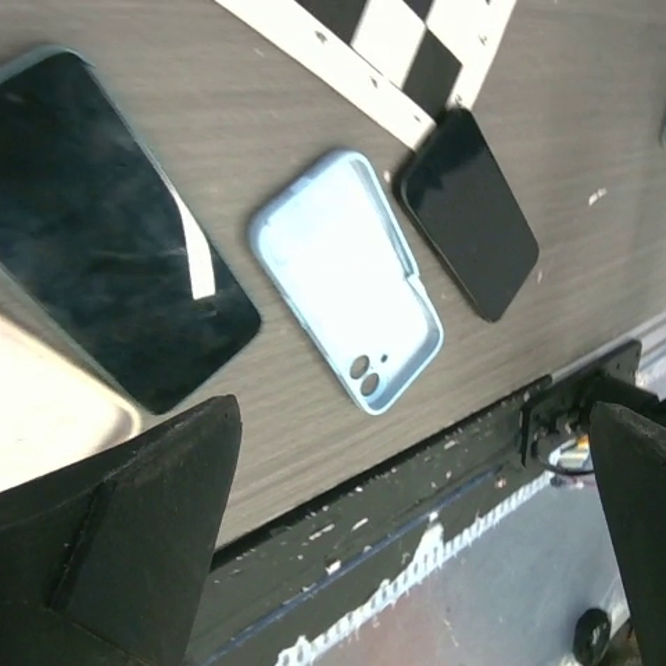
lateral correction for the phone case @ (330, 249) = 4.5 centimeters left
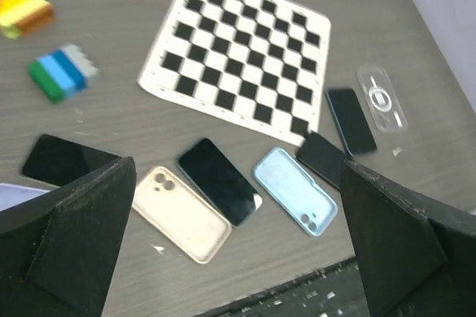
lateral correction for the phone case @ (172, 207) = 10.2 centimeters left
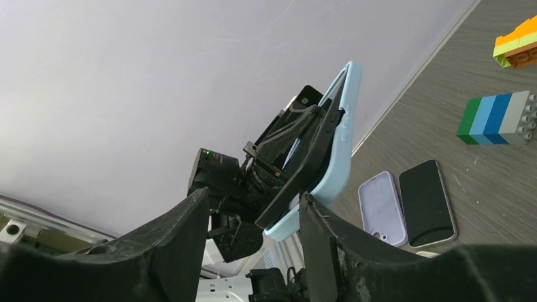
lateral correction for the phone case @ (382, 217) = 22.5 centimeters right
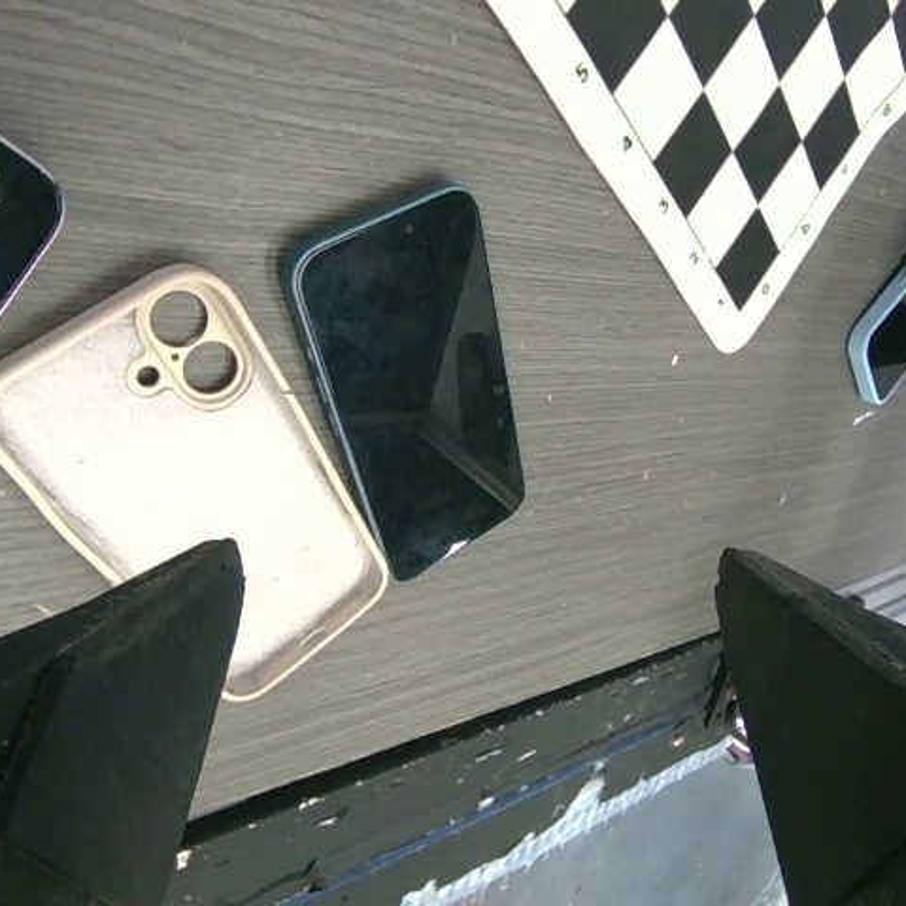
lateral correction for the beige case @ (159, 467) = 9.7 centimeters left
